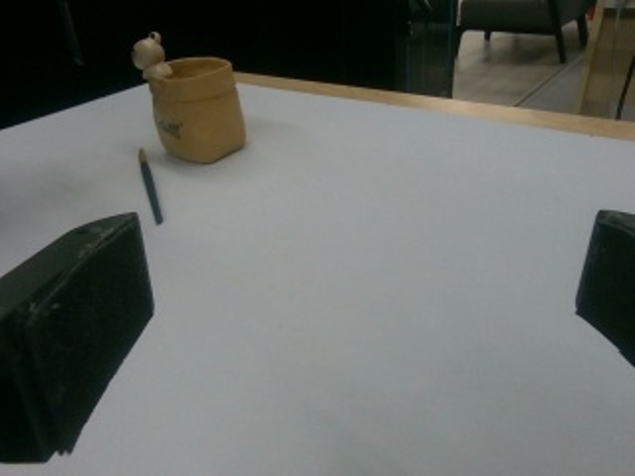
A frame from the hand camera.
Depth of the tan sack-shaped pot near (x=201, y=110) from the viewer, in m? Leave out the unit.
0.368
what is distance of the spot at pixel (x=124, y=365) to the camera
I need it in m. Leave out the unit.
0.213
Roughly how far is the tan sack-shaped pot near (x=201, y=110) from the spot at pixel (x=524, y=151) in the actual scene, in m? Leave out the unit.
0.272
The spot at pixel (x=489, y=94) is how far from the camera, in m? Leave out the unit.
2.568
Find the depth of the spot at pixel (x=618, y=193). I need it in m. Leave out the unit.
0.281
Estimate how far from the lens the spot at pixel (x=387, y=217) is. I need it in m. Leave out the unit.
0.292
